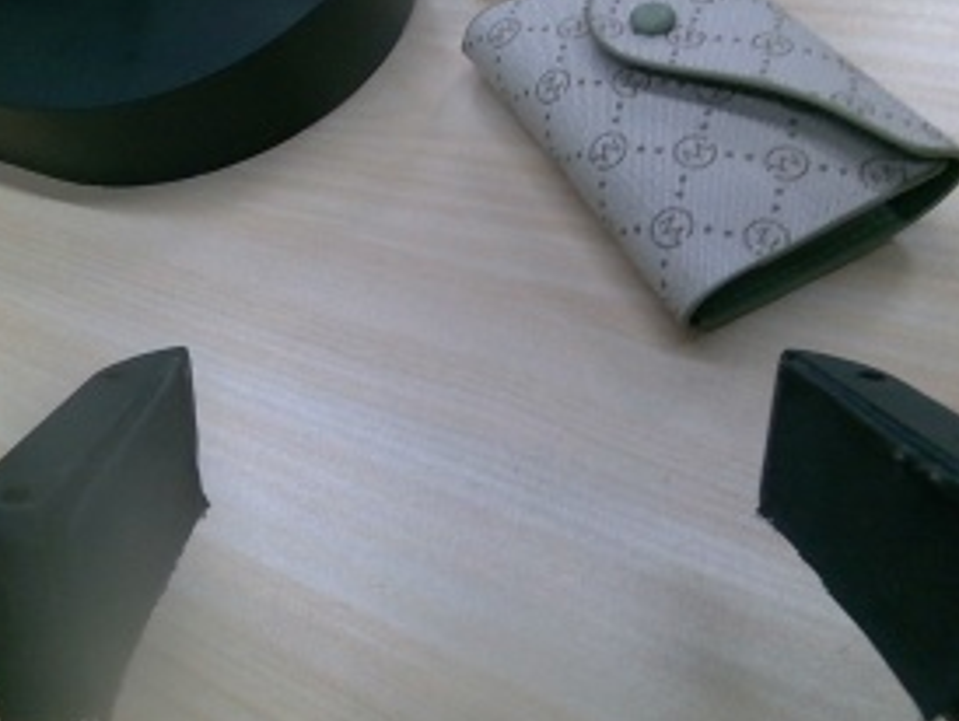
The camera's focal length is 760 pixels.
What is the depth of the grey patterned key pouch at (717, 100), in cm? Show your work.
Real span ~ 6.0 cm
Opposite edges: (590, 204), (805, 30)
Apparent span = sqrt((805 - 590)**2 + (204 - 30)**2) = 277 px
Depth = focal length * real span / apparent span = 760 * 6.0 / 277 = 16.5 cm
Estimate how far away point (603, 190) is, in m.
0.165
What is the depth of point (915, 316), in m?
0.154
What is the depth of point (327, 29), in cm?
19.9
